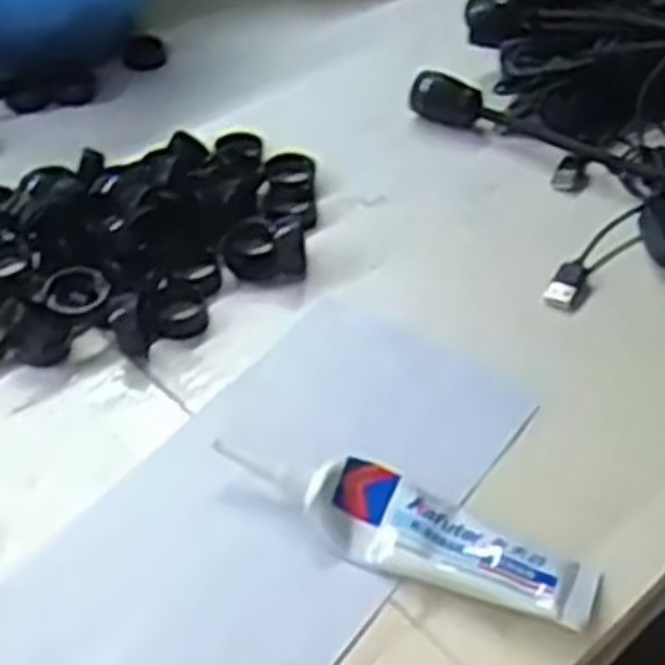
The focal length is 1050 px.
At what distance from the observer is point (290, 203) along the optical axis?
55.3 cm

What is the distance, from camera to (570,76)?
60.4 cm

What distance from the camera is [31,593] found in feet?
1.297

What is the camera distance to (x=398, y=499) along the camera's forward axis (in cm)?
40.7

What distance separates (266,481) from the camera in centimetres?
41.8

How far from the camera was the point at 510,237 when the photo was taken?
56.2cm

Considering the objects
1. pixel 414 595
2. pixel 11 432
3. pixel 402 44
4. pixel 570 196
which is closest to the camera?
pixel 414 595

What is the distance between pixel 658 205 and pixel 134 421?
29.3 cm

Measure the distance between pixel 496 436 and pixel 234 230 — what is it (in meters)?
0.171

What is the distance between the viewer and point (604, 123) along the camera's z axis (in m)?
0.609

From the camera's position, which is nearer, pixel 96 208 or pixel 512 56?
pixel 96 208

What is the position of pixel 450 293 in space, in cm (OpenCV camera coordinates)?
(5.9, -2.0, 52.9)

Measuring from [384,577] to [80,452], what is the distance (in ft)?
0.452

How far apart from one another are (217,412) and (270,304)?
0.332 feet

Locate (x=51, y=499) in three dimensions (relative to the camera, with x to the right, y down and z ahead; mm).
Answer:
(-113, 67, 421)

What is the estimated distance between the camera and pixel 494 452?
44.9 cm

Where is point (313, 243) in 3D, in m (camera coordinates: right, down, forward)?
(-0.010, -0.047, 0.545)

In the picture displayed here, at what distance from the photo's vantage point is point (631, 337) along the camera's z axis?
0.512 m

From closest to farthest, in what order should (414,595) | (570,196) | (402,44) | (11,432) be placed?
(414,595) → (11,432) → (570,196) → (402,44)

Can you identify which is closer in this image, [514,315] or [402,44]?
[514,315]

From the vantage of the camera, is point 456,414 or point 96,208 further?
point 96,208

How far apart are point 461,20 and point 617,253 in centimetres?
21.6

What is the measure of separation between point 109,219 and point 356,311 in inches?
5.23
